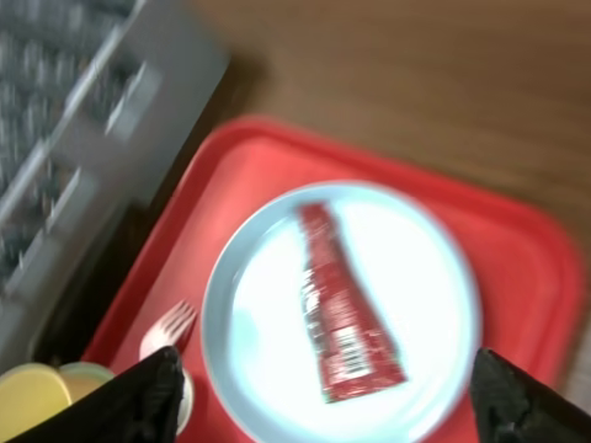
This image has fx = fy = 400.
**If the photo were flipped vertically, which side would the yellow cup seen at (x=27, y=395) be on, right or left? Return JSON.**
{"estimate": "left"}

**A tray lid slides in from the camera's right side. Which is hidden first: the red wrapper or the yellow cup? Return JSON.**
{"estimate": "the red wrapper"}

